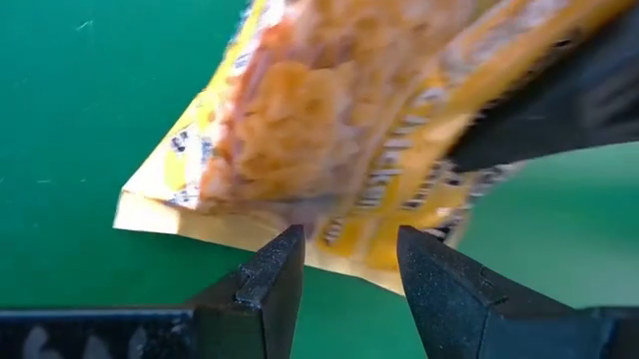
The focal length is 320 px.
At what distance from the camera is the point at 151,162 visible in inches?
3.88

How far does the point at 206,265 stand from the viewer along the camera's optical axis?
0.107 metres

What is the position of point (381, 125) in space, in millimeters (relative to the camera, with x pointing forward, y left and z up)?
(91, -17, 16)

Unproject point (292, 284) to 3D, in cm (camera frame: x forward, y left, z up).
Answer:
(8.3, 0.8, -2.6)

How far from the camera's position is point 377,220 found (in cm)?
11.2

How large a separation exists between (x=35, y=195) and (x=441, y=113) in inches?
4.62

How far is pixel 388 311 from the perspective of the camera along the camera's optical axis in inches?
5.41

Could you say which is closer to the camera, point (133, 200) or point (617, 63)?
point (617, 63)

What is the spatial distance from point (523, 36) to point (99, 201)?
12.4cm

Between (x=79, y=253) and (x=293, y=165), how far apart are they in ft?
0.224

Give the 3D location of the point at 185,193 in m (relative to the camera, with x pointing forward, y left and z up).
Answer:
(0.092, 0.039, -0.003)

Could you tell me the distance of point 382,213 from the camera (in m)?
0.110

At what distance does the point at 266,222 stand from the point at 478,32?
0.270 feet

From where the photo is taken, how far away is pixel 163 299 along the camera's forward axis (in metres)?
0.102

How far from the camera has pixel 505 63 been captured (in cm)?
8.1

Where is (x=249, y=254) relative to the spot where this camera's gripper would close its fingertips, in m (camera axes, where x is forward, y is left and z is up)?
(0.003, 0.036, -0.006)

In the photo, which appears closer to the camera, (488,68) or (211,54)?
(488,68)

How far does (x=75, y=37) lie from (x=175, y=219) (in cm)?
6.3

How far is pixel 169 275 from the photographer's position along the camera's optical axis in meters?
0.103

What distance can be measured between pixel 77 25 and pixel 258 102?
0.218 feet

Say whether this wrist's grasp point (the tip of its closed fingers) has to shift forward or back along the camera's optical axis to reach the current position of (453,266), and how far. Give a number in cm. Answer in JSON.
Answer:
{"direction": "back", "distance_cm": 3.6}

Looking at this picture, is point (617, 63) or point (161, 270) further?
point (161, 270)

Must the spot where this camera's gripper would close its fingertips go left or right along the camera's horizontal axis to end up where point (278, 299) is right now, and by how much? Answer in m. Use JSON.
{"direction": "left", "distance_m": 0.020}

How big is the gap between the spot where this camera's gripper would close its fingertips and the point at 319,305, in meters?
0.034

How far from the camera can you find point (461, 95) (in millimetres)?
86
